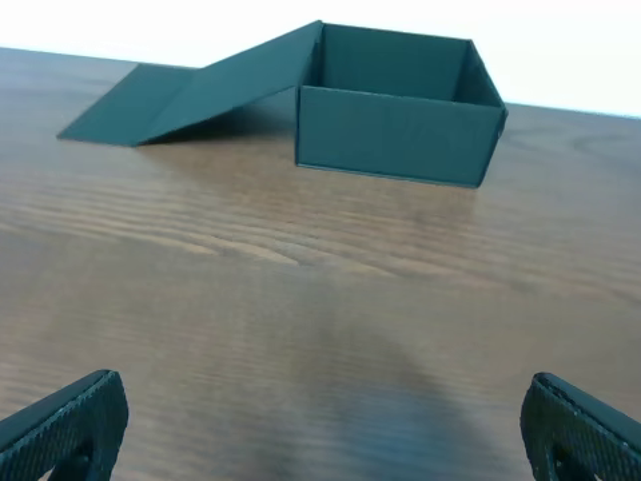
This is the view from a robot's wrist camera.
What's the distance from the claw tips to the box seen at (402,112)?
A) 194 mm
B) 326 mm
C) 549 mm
B

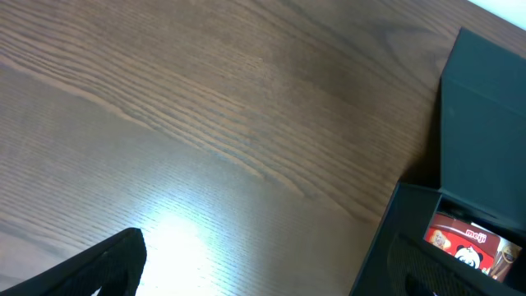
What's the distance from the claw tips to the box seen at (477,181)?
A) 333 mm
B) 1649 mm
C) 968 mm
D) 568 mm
A

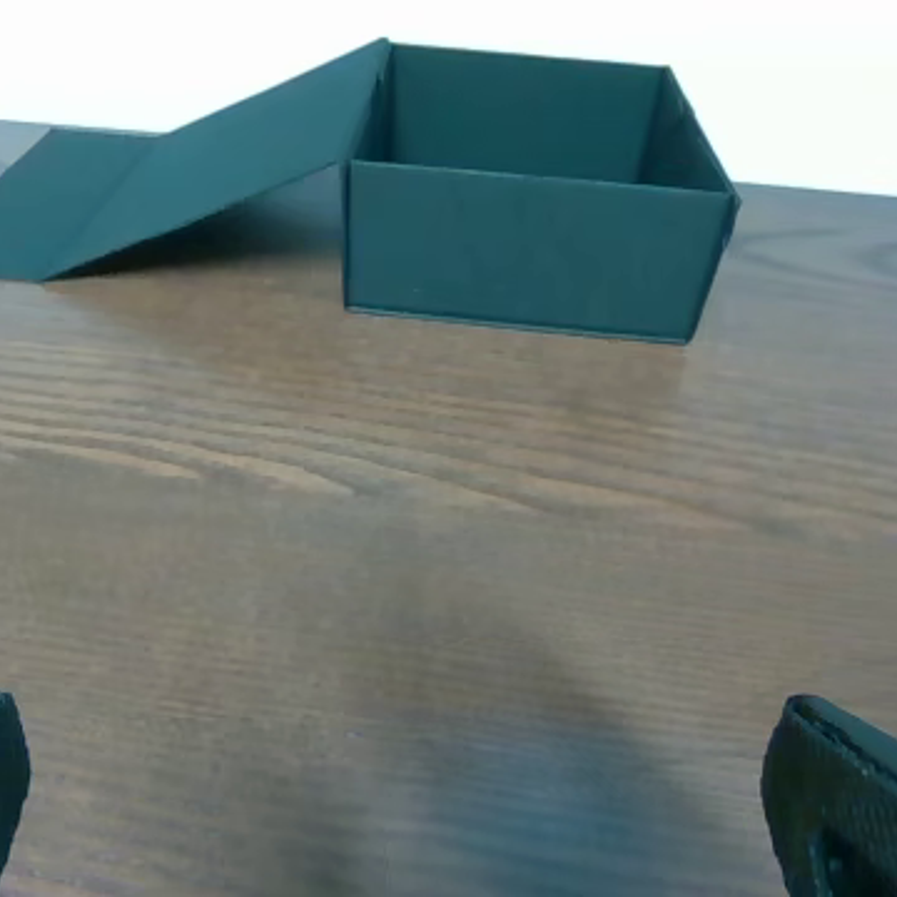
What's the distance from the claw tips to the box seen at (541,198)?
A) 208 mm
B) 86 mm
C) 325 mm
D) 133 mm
C

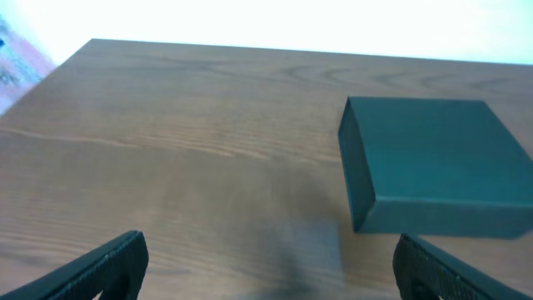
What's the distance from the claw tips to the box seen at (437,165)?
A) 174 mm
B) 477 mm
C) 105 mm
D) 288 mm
D

